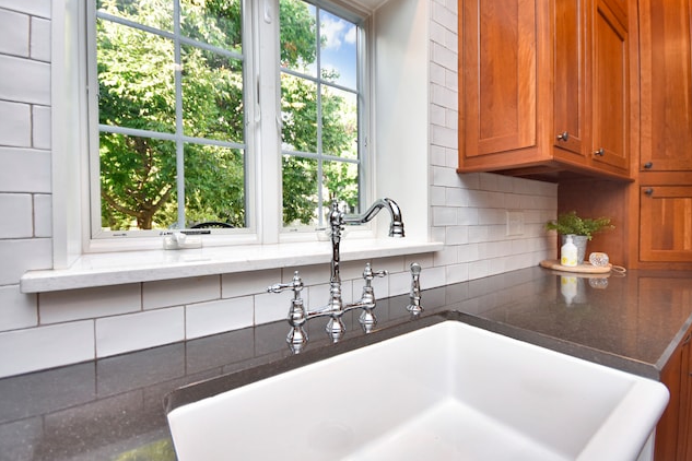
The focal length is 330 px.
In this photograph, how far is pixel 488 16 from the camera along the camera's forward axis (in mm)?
1289

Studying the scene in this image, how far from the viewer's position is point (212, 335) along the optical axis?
2.68ft

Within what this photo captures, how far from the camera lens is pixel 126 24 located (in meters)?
0.94

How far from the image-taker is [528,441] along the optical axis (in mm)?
773

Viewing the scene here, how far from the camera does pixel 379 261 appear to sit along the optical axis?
1163 mm

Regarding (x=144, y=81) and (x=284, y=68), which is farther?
(x=284, y=68)

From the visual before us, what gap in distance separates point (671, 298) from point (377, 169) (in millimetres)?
1156

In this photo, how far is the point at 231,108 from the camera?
1.12m

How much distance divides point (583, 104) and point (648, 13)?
947 mm

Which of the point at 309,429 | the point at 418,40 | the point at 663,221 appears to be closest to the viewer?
the point at 309,429

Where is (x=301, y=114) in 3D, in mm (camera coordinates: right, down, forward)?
(-171, -444, 1267)

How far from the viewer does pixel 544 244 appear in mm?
1959

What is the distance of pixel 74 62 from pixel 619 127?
7.04 feet

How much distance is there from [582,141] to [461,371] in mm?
1029

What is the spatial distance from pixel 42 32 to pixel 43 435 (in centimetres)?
69

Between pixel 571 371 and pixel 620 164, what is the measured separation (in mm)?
1382

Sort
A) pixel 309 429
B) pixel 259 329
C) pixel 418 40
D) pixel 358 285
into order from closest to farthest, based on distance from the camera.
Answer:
pixel 309 429, pixel 259 329, pixel 358 285, pixel 418 40

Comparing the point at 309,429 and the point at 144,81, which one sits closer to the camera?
the point at 309,429

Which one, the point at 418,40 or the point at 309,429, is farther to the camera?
the point at 418,40

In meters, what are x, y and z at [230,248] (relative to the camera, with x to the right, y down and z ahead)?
(-0.37, 0.06, 1.06)

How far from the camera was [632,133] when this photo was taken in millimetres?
1713

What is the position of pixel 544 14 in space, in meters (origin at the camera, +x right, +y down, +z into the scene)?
(0.67, -0.72, 1.11)

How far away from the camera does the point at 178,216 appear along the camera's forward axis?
102 cm
